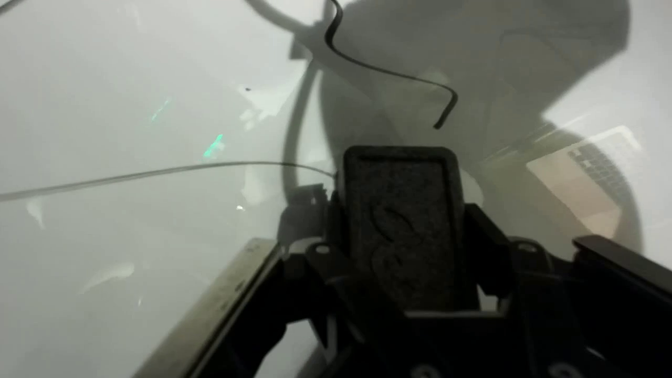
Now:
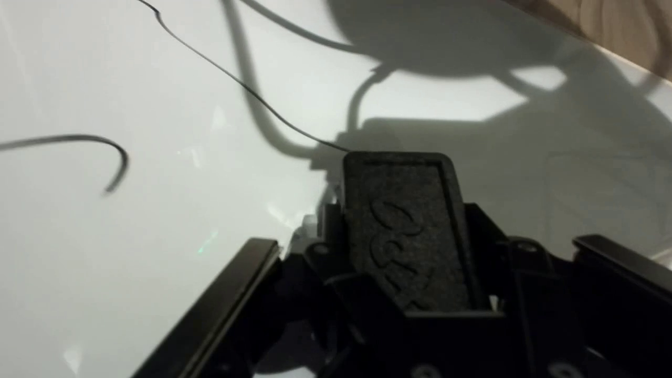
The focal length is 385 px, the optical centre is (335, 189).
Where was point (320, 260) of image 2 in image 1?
on the gripper
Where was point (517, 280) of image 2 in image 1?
on the gripper
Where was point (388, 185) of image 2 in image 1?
moved
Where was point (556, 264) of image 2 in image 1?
on the gripper
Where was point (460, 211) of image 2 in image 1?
on the gripper
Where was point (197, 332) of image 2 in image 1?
on the gripper
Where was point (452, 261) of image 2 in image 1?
moved
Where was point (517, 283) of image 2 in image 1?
on the gripper
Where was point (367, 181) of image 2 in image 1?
moved
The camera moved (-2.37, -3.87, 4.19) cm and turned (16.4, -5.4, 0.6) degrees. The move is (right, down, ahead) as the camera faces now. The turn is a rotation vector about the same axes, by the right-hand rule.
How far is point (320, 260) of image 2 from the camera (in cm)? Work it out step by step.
In image 1: it moves with the camera, so can't triangulate
Estimated depth ≈ 11.7 cm
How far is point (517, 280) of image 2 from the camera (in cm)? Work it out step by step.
In image 1: it moves with the camera, so can't triangulate
Estimated depth ≈ 10.1 cm
